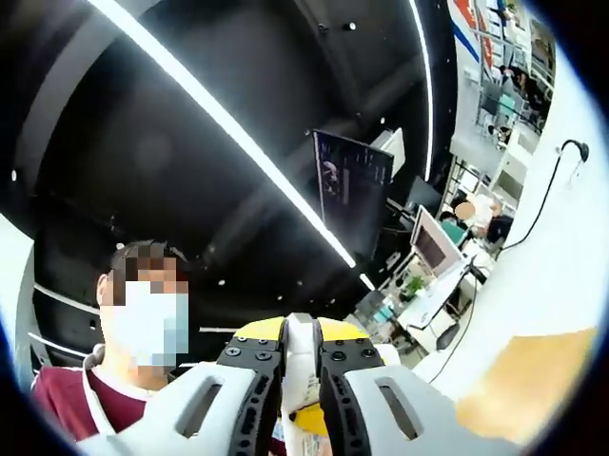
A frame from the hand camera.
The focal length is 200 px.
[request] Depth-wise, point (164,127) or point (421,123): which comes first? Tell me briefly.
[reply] Point (164,127) is closer to the camera.
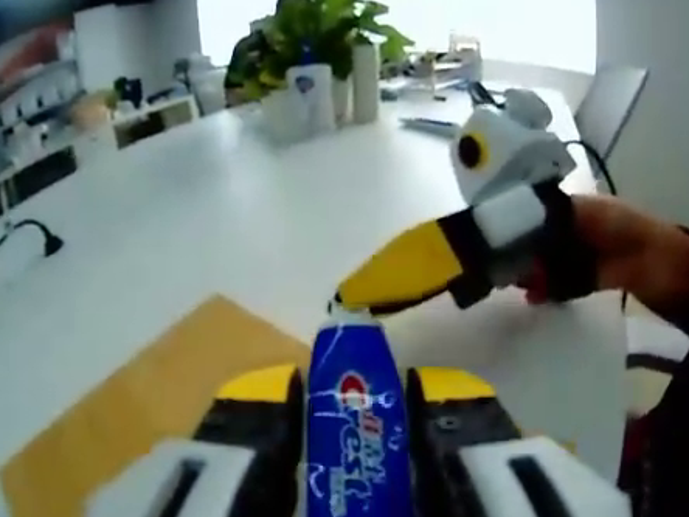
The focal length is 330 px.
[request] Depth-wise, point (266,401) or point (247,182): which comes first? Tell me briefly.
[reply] Point (266,401) is closer to the camera.
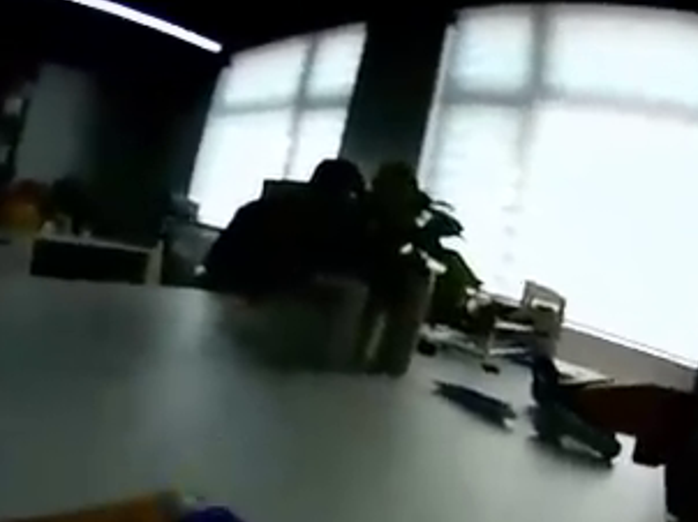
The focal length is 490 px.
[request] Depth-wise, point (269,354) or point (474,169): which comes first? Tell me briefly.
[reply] Point (269,354) is closer to the camera.
